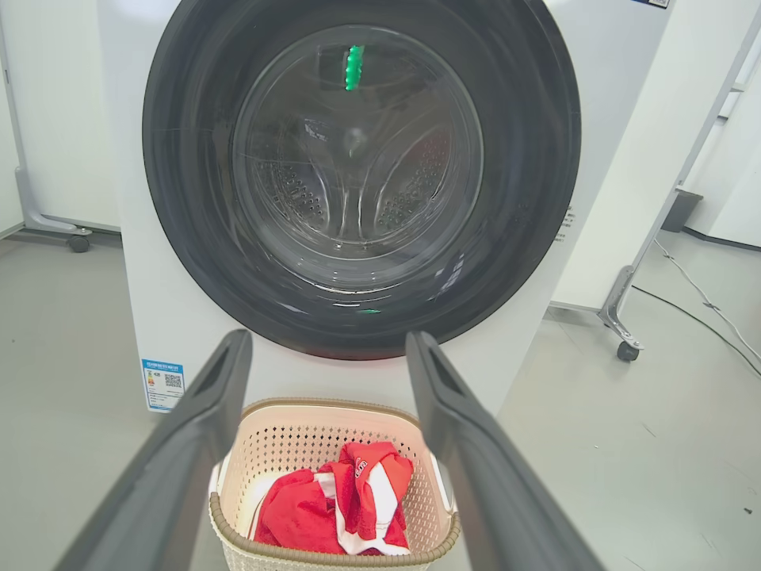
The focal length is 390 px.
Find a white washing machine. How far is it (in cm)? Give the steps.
Pixel: (365, 141)
Opposite edges: (120, 206), (590, 206)
Size in pixels = 590 - 120 = 470 px
True size ≈ 59.6 cm
Distance from the camera = focal length * true size / size in pixels = 390 * 59.6 / 470 = 49.5 cm
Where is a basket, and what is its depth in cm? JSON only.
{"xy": [294, 433], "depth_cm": 60.0}
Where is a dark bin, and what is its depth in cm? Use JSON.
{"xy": [686, 211], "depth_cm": 273.0}
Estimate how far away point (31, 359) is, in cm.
78.5
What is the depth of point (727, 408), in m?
0.981
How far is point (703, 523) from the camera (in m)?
0.659
